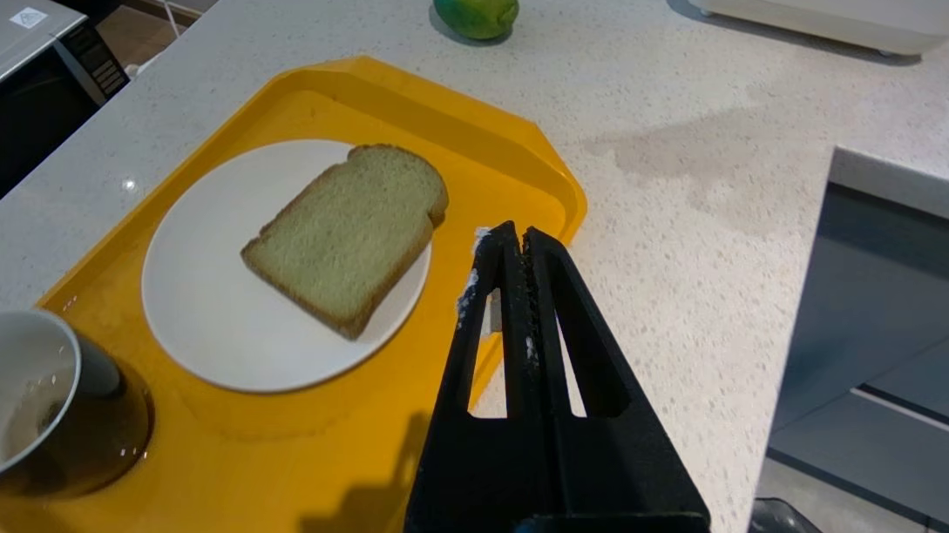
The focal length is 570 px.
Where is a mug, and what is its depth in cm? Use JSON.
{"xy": [31, 414], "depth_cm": 32.9}
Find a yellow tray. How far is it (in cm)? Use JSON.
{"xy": [267, 484], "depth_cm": 34.4}
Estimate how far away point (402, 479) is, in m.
0.345
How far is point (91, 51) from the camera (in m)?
1.528
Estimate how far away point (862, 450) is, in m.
0.929
